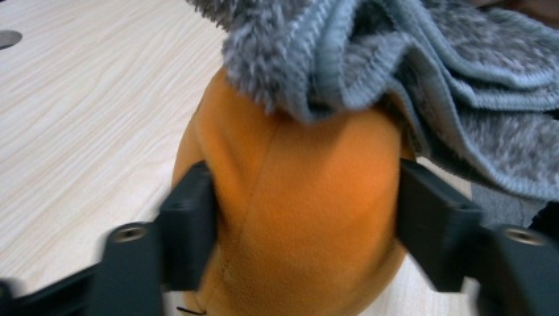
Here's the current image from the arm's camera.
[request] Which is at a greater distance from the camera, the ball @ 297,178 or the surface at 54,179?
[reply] the surface at 54,179
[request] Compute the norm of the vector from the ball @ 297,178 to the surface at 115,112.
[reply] 24.7 centimetres
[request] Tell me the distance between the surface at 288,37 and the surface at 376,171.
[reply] 4.3 centimetres
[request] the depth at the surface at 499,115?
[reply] 10.7 centimetres
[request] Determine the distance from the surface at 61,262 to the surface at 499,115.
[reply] 24.2 centimetres
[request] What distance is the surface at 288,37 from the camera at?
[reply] 7.0 centimetres
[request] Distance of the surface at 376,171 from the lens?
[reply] 8.1 centimetres
